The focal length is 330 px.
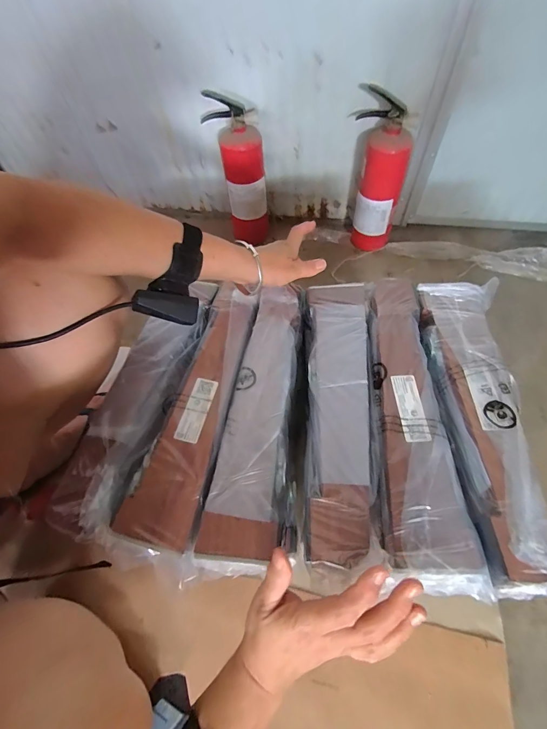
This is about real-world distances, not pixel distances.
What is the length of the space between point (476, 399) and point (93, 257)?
43.0cm

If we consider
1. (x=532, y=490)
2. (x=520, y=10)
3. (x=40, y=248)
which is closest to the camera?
(x=40, y=248)

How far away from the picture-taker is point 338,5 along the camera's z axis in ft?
2.34

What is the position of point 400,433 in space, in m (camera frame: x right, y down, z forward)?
(0.139, 0.076, 0.366)

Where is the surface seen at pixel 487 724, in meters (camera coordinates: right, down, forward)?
(0.259, 0.436, 0.402)

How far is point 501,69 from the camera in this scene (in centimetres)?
72.5

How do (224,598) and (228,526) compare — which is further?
(224,598)

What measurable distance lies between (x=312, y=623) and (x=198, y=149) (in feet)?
3.66

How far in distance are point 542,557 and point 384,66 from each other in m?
1.00

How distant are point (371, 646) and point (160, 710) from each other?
0.18m

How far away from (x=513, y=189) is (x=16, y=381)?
115.5cm

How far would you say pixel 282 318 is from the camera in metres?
0.46

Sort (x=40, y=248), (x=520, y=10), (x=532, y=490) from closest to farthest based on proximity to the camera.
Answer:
1. (x=40, y=248)
2. (x=532, y=490)
3. (x=520, y=10)

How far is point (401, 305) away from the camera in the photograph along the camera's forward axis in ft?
1.47

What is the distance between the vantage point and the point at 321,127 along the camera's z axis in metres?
0.85

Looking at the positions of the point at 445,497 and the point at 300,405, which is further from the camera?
the point at 300,405

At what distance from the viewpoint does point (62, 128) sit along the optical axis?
3.160ft

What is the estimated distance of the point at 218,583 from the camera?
1.703 feet

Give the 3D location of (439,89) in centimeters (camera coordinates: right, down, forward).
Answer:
(39.1, -64.6, 78.2)

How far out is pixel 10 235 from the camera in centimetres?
26.8

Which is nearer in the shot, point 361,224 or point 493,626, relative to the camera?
point 493,626

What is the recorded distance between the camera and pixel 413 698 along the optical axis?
43.3 cm

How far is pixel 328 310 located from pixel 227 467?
246 mm
